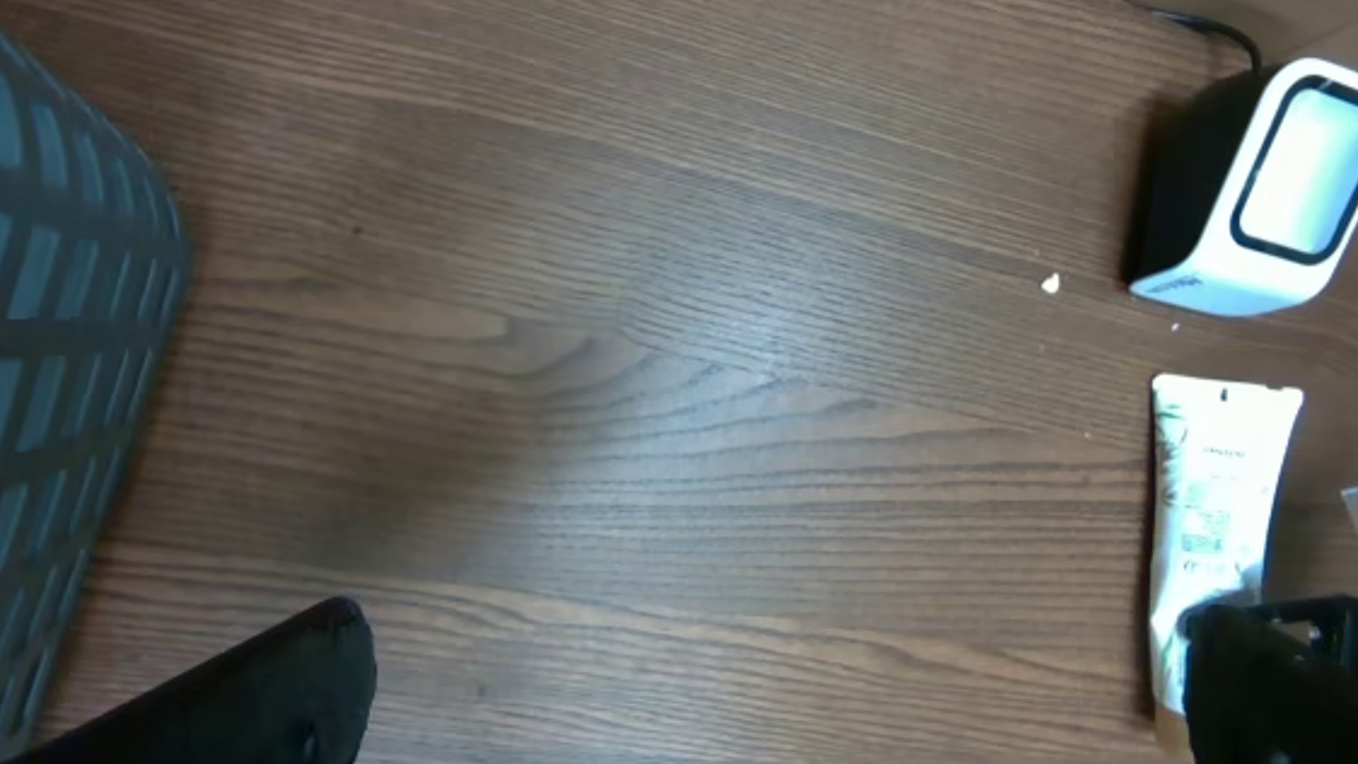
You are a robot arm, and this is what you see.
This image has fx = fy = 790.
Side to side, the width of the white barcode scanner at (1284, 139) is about 10.3cm.
